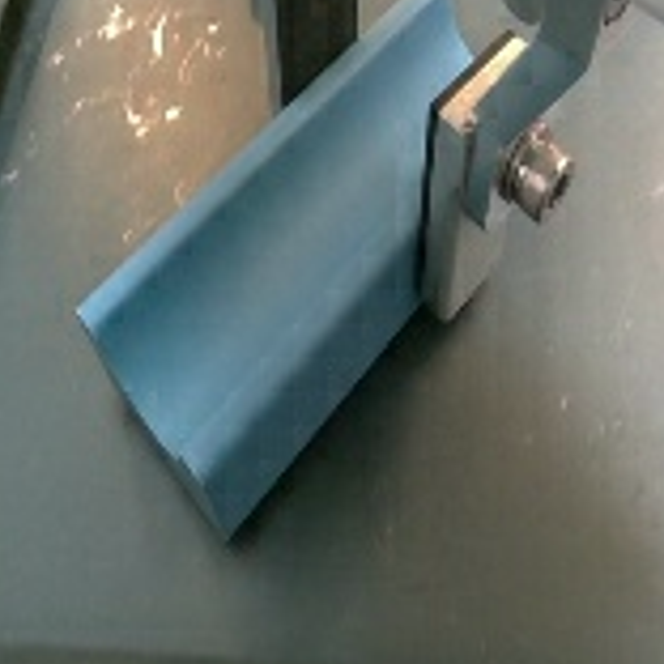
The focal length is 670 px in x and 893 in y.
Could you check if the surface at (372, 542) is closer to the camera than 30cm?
yes
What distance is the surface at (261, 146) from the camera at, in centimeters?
about 13.8cm
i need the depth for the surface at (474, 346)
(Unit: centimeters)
about 14.2cm
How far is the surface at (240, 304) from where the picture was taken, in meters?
about 0.128m
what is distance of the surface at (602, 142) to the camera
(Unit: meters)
about 0.164m
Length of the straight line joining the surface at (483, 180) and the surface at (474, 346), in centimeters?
about 3.3cm
